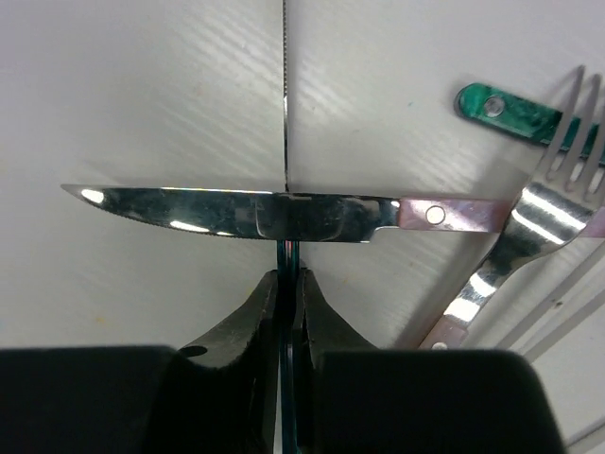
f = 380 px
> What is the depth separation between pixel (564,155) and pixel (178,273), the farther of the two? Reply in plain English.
Pixel (178,273) is farther by 2.6 centimeters.
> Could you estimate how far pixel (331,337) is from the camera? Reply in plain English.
About 8.2 centimeters.
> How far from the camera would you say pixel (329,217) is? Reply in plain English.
It's 13.3 centimeters away.
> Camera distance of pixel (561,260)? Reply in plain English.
14.0 centimeters, roughly.
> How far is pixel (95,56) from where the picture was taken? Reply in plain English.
Estimated at 13.6 centimeters.
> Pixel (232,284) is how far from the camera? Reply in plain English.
Roughly 15.2 centimeters from the viewpoint.
